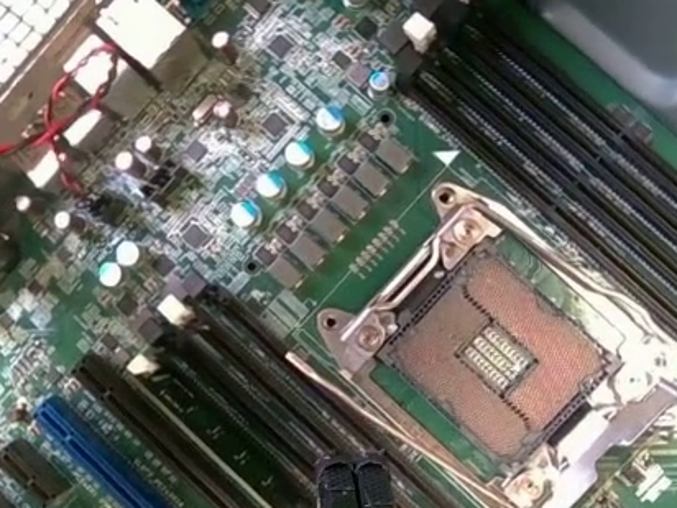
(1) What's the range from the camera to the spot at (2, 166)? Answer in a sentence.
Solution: The camera is 0.209 m from the spot at (2, 166).
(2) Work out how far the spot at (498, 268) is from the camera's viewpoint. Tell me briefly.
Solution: Maybe 0.212 m.
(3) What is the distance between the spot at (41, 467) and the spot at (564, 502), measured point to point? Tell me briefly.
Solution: Straight line: 0.172 m.
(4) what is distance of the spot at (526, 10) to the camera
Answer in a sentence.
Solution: The depth is 0.220 m.
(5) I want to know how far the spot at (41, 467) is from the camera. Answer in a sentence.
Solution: I'd estimate 0.213 m.
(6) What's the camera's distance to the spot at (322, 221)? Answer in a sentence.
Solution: It's 0.211 m away.
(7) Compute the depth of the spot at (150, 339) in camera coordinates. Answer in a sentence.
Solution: The spot at (150, 339) sits about 0.199 m away.
